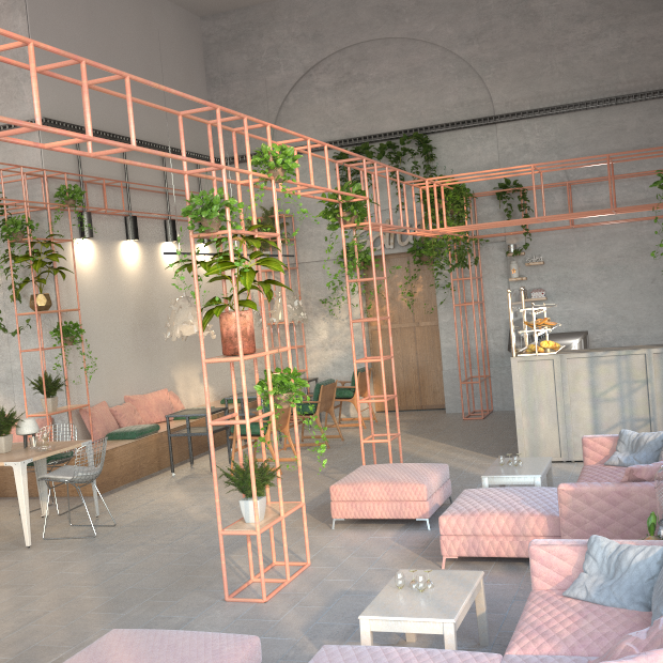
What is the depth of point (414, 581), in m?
5.29
